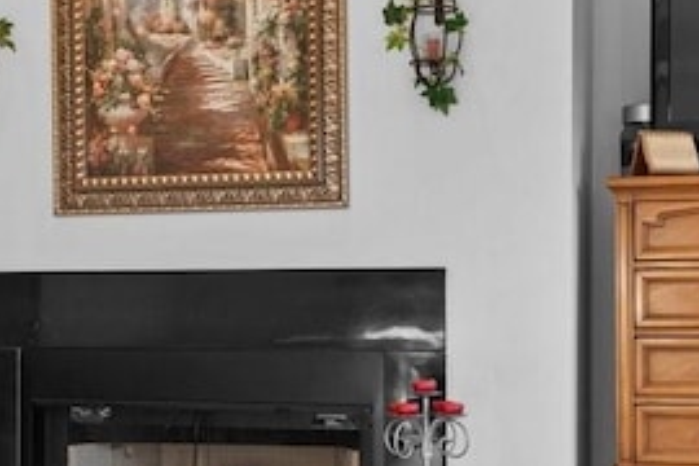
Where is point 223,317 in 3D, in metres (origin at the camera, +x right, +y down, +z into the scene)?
(-0.33, 0.22, 4.52)

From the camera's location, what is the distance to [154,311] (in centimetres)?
456

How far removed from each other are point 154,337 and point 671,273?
4.42 ft

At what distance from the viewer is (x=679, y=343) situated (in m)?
4.39

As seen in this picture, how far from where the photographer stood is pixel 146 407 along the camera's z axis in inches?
180

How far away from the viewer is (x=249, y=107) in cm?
454

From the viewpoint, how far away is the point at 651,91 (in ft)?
15.5

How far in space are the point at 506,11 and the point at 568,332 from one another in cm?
82

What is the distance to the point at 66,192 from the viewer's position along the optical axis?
4.65 meters

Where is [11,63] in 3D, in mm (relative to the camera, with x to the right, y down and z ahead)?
(-933, -470, 4712)

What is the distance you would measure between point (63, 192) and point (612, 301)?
1.62 metres

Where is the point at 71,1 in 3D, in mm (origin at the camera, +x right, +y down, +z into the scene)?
(-757, -631, 4661)

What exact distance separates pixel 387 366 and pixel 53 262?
3.21 ft

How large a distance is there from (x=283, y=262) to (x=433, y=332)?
44 centimetres

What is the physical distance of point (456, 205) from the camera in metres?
4.42

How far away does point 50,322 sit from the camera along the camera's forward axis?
4633 millimetres

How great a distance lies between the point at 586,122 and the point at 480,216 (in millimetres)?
670

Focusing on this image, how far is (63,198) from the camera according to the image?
4649mm
